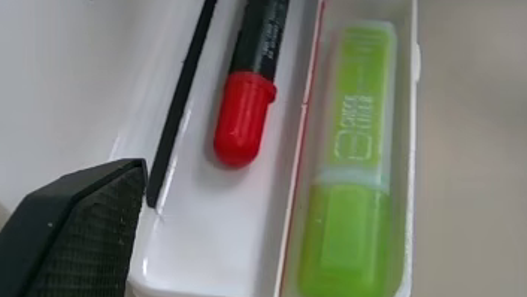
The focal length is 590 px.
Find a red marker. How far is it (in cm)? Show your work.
Location: (247, 91)
Opposite edges: (237, 39), (278, 49)
Span in pixels = √((278 - 237)² + (49 - 39)²) = 42 px
Real span ≈ 1.5 cm
Distance from the camera = focal length · real span / span in pixels = 590 · 1.5 / 42 = 21.1 cm
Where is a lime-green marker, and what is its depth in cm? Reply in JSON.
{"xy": [344, 257], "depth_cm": 16.5}
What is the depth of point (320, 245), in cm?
16.8
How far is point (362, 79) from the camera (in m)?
0.202
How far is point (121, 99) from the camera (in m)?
0.184
